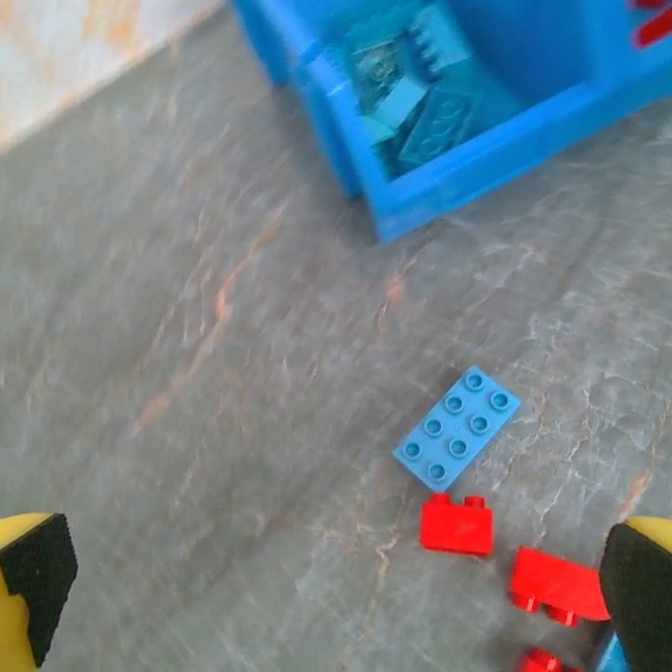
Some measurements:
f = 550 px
Query: Real-world size check: the blue lego at (476, 406) or the red lego at (452, 528), which is smaller?
Result: red lego
Query: The camera is staying still. Which way should the blue lego at (476, 406) move so it's centred from side to side in the photo?
Result: left
Query: In camera terms, the target is the red lego at (452, 528): what left/right, up/down and forward/back move should the blue lego at (476, 406) make to get there? Measure in millimeters. Use signs: + is right and up and forward.
Result: (-19, -51, -33)
